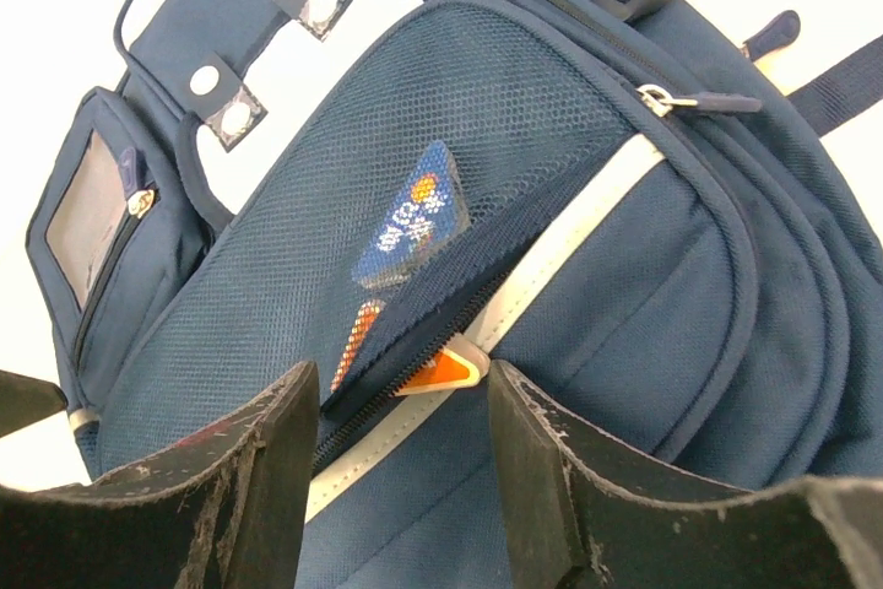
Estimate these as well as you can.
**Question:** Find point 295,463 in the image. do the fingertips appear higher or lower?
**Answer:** higher

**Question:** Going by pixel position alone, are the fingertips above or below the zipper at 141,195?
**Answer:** below

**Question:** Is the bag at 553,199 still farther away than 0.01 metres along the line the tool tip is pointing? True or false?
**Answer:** true

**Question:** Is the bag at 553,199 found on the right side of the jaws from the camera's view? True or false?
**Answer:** true

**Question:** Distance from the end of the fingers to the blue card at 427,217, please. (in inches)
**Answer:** 1.8

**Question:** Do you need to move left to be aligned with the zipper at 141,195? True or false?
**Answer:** true

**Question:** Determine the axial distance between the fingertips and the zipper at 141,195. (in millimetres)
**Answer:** 104

